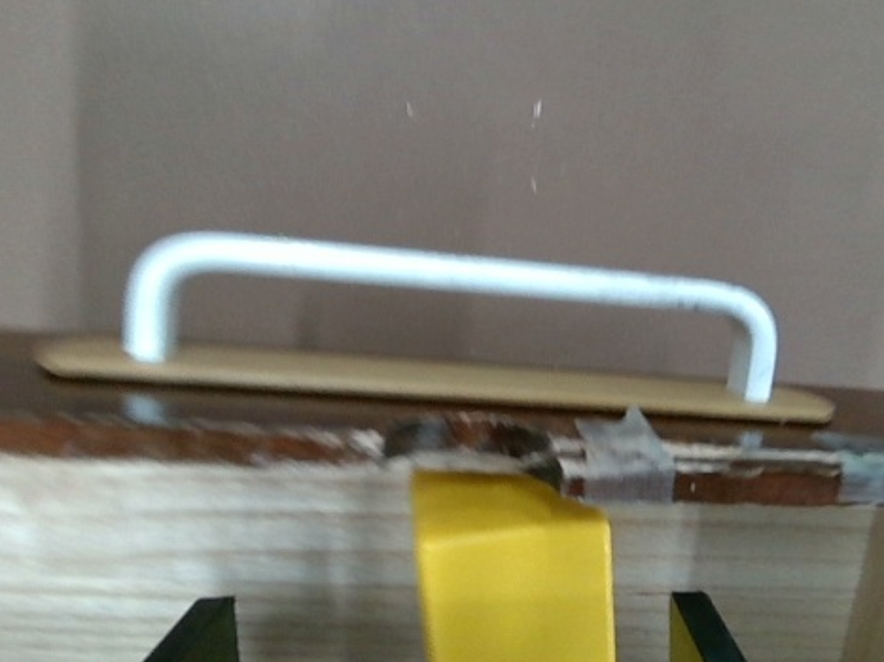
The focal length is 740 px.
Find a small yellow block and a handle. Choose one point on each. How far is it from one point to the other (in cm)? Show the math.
Small yellow block: pixel (513, 557), depth ≈ 16.7 cm
Handle: pixel (178, 258), depth ≈ 16.8 cm
Difference in the image plane ≈ 10.3 cm
Depth difference = 16.8 - 16.7 = 0.1 cm
Distance = sqrt(difference in the image plane^2 + depth difference^2) = sqrt(10.3^2 + 0.1^2) = 10.3 cm
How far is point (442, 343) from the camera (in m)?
0.332
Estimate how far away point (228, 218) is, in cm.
30.6
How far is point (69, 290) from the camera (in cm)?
30.3
